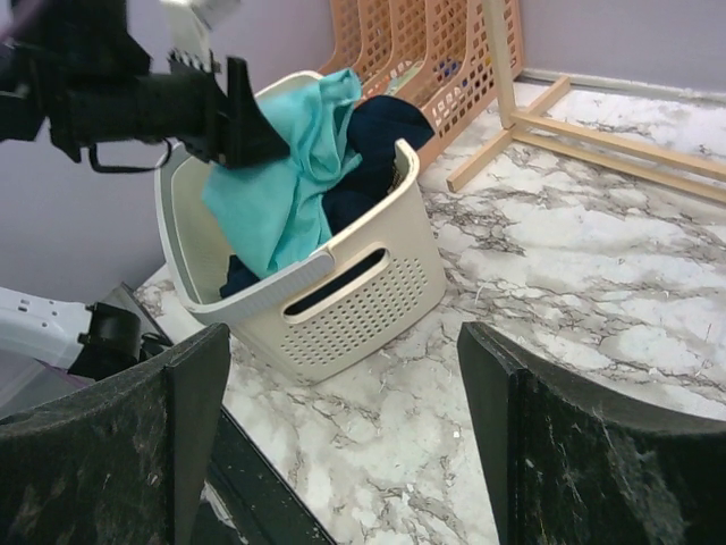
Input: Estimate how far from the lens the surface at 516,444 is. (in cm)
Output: around 9.7 cm
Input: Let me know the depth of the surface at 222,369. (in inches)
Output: around 5.5 in
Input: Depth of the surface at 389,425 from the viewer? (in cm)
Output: around 47.5 cm
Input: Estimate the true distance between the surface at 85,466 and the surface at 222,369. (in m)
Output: around 0.069 m
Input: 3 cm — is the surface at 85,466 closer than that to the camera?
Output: nope
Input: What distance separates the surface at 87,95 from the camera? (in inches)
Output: around 12.6 in
